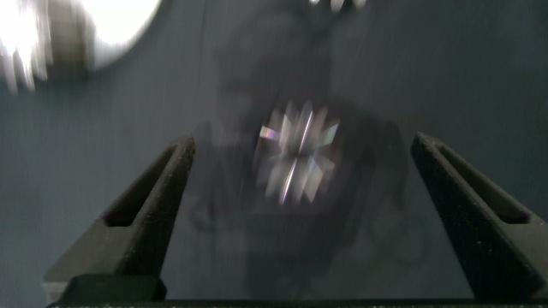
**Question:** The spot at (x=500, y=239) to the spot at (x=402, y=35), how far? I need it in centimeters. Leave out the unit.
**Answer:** 10.7

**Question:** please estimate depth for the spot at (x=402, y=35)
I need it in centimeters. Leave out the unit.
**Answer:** 14.0

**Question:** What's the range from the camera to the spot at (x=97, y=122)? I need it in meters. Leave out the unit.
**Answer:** 0.159

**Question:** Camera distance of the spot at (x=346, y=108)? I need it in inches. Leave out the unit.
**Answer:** 6.0

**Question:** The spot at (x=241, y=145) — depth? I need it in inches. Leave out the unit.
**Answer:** 6.4

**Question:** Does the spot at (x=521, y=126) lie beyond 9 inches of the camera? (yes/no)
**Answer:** no

